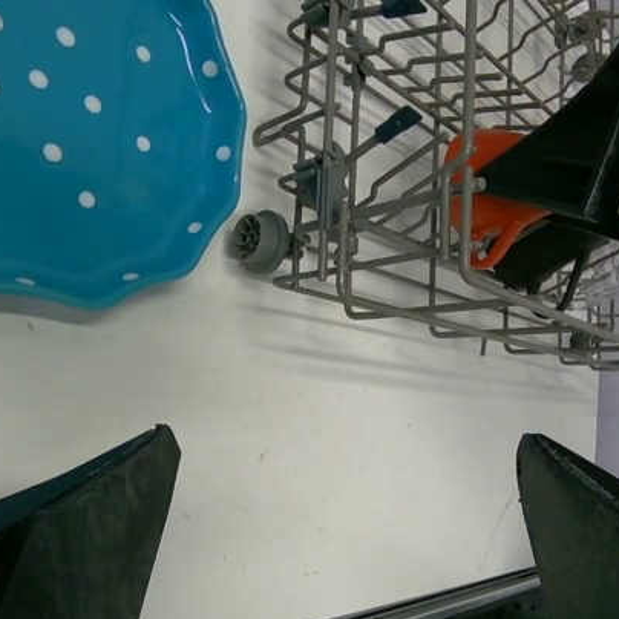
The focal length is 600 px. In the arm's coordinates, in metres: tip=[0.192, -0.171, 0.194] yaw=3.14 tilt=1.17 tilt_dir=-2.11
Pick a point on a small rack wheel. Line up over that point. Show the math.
Small rack wheel: pixel (264, 241)
Where the gripper would land: (36, 416)
Offset right in the image ≈ 0.097 m
Offset up in the image ≈ 0.092 m
Image right, in the arm's axes = (cos(yaw), sin(yaw)) = (cos(3.14), sin(3.14)) = (-1.000, 0.002)
Image up, in the arm's axes = (-sin(yaw), cos(yaw)) = (-0.002, -1.000)
Move = offset right × image right + offset up × image up = 0.097 × (-1.000, 0.002) + 0.092 × (-0.002, -1.000) = (-0.097, -0.092) m
Goal = tip + move = (0.192, -0.171) + (-0.097, -0.092) = (0.095, -0.263) m
Distance to move = √((-0.097)² + (-0.092)²) = 0.134 m
Lined up before the move (within 0.02 m)? 0.134 ≥ 0.02, so no
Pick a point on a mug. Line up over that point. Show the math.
Mug: pixel (498, 218)
Where the gripper would land: (36, 416)
Offset right in the image ≈ 0.201 m
Offset up in the image ≈ 0.114 m
Image right, in the arm's axes = (cos(yaw), sin(yaw)) = (cos(3.14), sin(3.14)) = (-1.000, 0.002)
Image up, in the arm's axes = (-sin(yaw), cos(yaw)) = (-0.002, -1.000)
Move = offset right × image right + offset up × image up = 0.201 × (-1.000, 0.002) + 0.114 × (-0.002, -1.000) = (-0.201, -0.114) m
Goal = tip + move = (0.192, -0.171) + (-0.201, -0.114) = (-0.009, -0.285) m
Distance to move = √((-0.201)² + (-0.114)²) = 0.231 m
Lined up before the move (within 0.02 m)? 0.231 ≥ 0.02, so no
